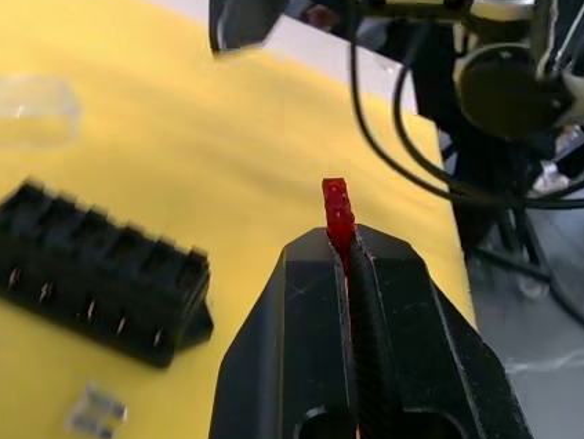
Camera distance of the red fuse near (x=336, y=213)? Roughly is fine. Reply in plain English.

In this image, the depth of the red fuse near (x=336, y=213) is roughly 10 centimetres.

What's the depth to the fuse box near (x=89, y=271)? Roughly is fine. Reply in plain English.

The range from the camera to the fuse box near (x=89, y=271) is 22 centimetres.

Quick one: depth of pixel (x=218, y=403)? Roughly is fine. Reply in plain English.

From the viewpoint of this photo, pixel (x=218, y=403) is 6 centimetres away.

